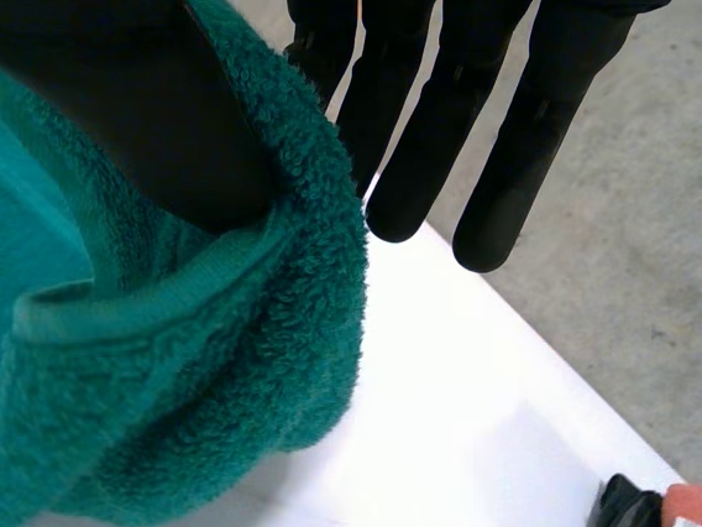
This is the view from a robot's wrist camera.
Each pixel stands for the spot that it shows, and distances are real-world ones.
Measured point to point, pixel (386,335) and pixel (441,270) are 21 centimetres apart.
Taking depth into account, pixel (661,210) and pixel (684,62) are 16 centimetres apart.
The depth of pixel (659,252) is 59 centimetres.
